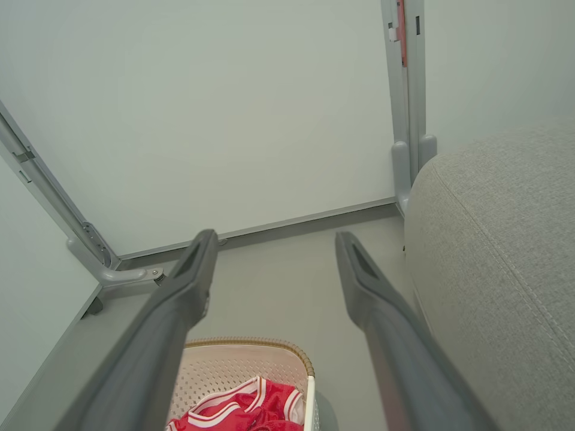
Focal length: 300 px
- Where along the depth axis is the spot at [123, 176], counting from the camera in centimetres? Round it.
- ~81 cm
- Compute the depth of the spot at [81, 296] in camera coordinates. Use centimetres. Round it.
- ~79 cm
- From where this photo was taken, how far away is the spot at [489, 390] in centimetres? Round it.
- ~27 cm
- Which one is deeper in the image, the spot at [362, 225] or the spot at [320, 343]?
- the spot at [362, 225]
